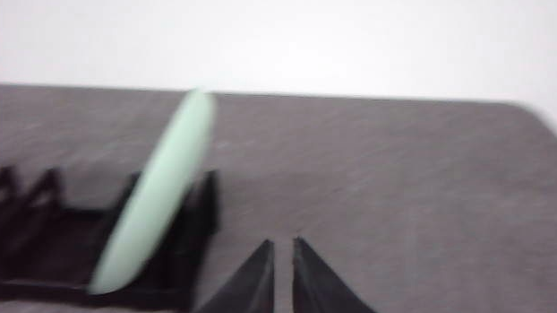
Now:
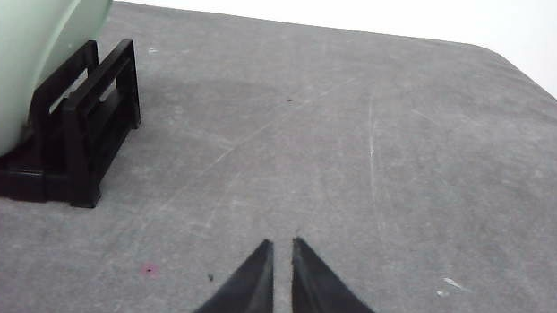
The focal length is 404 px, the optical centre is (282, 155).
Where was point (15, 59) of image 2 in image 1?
[151, 237]
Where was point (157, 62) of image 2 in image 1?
[225, 158]
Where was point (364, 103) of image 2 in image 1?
[402, 188]
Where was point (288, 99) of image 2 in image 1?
[337, 189]
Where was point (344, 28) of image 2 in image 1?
[385, 97]
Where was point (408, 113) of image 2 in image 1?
[443, 196]
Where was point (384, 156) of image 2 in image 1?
[419, 247]
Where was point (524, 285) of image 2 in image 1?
out of view
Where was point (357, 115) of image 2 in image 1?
[396, 202]
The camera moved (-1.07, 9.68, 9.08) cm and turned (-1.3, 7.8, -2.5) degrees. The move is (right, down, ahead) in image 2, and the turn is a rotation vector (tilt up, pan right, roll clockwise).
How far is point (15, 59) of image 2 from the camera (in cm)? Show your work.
Same point in image 1: (151, 237)
Lens distortion: small
Corrected for the turn = (151, 237) rotated by (1.3, -7.8, 2.5) degrees = (84, 225)
Disparity in y = 225 − 59 = 166 px
Pixels from centre = 225 − 155 = 70 px
Depth = (focal length × move down − pixels from centre × move ahead) / disparity = (404 × 9.68 − 70 × 9.08) / 166 = (3910.72 − 635.6) / 166 = 3275.12 / 166 = 19.7 cm
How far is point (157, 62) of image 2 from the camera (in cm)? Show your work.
Same point in image 1: (225, 158)
Lens distortion: small
Corrected for the turn = (225, 158) rotated by (1.3, -7.8, 2.5) degrees = (168, 145)
Disparity in y = 145 − 62 = 83 px
Pixels from centre = 145 − 155 = -10 px
Depth = (focal length × move down − pixels from centre × move ahead) / disparity = (404 × 9.68 − (-10) × 9.08) / 83 = (3910.72 − (-90.8)) / 83 = 4001.52 / 83 = 48.2 cm
